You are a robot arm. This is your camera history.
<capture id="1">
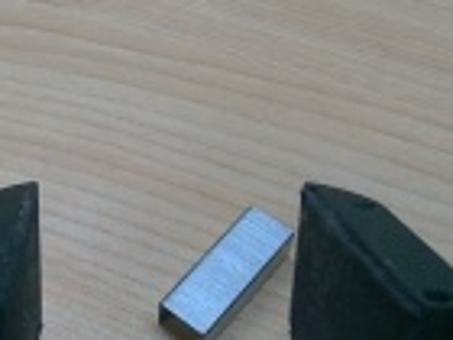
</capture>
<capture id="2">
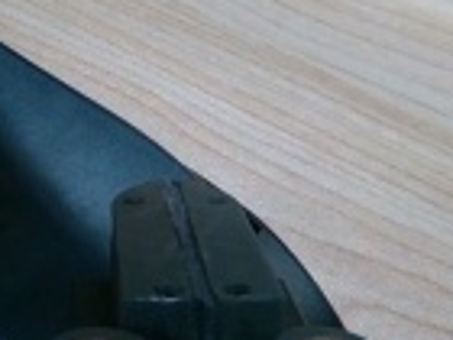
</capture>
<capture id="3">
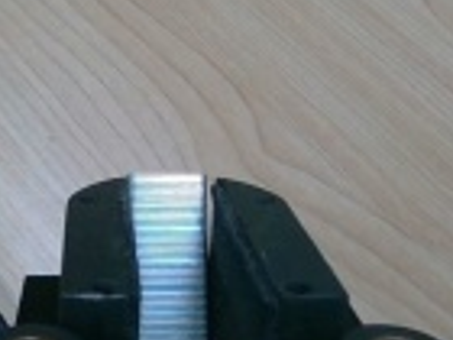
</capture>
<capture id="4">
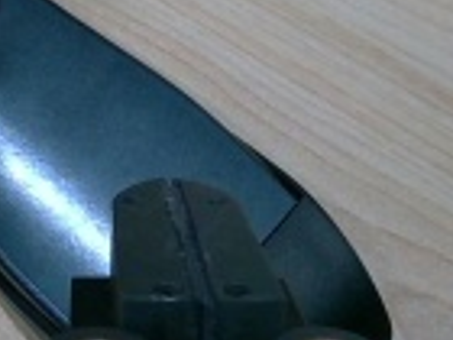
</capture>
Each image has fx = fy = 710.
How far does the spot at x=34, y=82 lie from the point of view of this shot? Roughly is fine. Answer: 13 cm
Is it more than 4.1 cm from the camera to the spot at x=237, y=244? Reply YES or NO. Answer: YES
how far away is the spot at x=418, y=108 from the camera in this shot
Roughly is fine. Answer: 15 cm
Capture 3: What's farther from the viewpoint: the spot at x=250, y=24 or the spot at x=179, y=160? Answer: the spot at x=250, y=24
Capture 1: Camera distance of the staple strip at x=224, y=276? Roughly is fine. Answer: 16 cm
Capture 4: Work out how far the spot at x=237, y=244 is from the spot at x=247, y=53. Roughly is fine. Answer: 8 cm
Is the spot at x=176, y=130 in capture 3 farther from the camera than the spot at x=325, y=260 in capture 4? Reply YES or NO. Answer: YES
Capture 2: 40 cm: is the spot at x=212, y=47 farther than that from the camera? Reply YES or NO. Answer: NO
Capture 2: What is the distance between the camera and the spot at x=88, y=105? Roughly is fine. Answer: 14 cm
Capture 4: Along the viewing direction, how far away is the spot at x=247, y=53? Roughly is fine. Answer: 16 cm
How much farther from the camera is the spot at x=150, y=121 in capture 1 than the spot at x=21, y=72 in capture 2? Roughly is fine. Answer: 6 cm
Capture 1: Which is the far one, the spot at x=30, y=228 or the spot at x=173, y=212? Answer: the spot at x=173, y=212
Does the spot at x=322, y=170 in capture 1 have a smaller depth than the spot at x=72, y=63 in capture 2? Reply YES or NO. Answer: NO
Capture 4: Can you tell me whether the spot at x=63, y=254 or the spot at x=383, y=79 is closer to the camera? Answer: the spot at x=63, y=254
